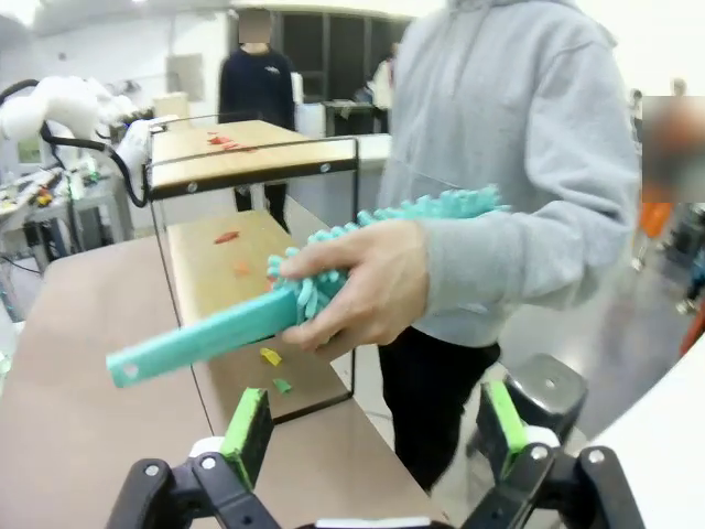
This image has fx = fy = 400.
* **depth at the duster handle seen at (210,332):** 25 cm
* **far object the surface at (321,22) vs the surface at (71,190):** The surface at (321,22)
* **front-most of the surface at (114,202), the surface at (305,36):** The surface at (114,202)
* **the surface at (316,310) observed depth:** 30 cm
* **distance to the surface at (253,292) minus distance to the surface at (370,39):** -539 cm
